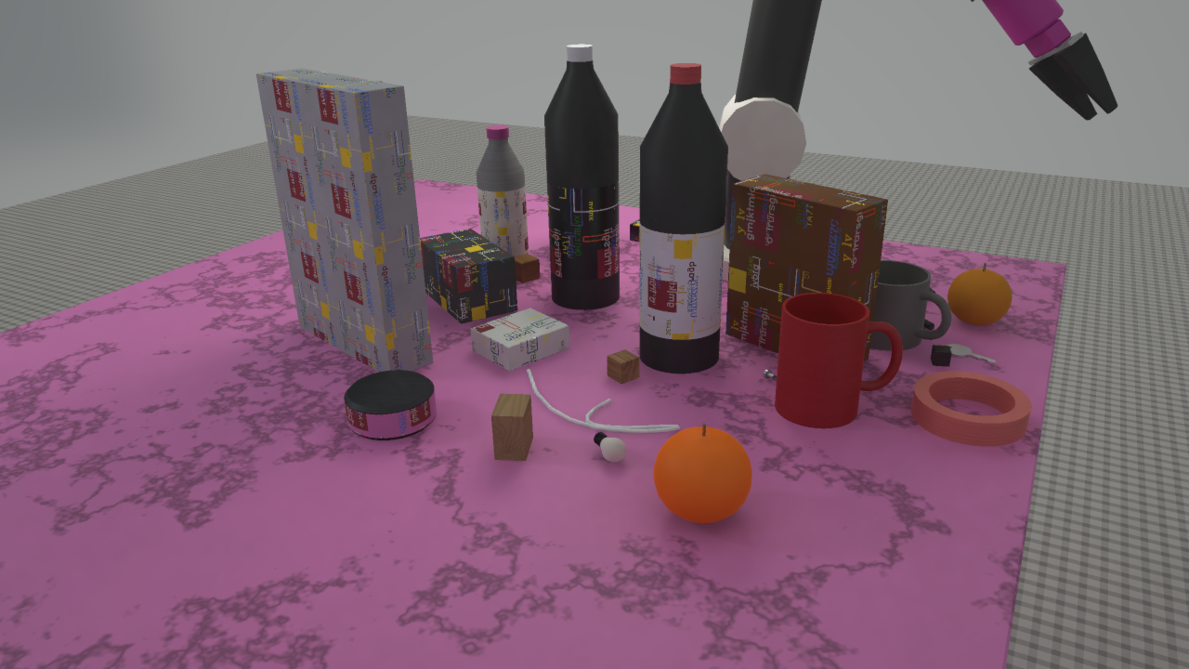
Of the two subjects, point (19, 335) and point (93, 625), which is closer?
point (93, 625)

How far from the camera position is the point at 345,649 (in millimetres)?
579

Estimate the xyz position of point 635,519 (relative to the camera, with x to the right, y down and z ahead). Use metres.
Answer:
(0.033, 0.148, 0.702)

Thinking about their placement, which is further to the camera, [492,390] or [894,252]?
[894,252]

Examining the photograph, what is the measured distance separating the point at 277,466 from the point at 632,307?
0.485 metres

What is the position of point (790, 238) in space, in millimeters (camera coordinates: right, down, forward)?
(205, -100, 913)

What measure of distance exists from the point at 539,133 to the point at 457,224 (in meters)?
4.814

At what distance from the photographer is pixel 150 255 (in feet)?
12.674

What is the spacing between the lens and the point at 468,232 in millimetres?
1157

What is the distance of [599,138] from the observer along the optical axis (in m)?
1.013

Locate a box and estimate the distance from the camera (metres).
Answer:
(469, 275), 1.046 metres

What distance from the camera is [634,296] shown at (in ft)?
3.718

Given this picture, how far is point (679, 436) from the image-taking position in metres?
0.688

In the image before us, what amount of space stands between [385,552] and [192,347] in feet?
1.601

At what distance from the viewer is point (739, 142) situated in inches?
43.05

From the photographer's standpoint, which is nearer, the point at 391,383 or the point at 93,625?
the point at 93,625

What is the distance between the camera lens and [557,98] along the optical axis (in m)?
1.014

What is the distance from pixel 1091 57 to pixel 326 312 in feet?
3.099
